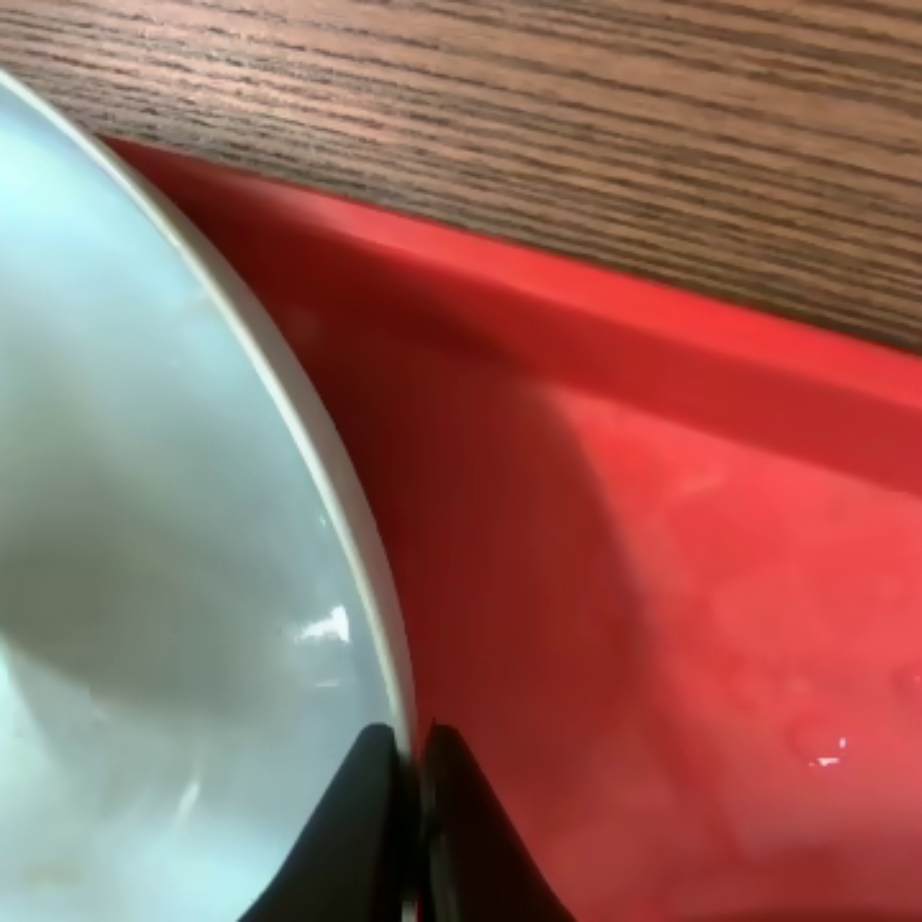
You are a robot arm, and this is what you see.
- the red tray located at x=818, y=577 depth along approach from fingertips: 19 mm.
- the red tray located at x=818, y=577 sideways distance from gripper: 53 mm to the right.
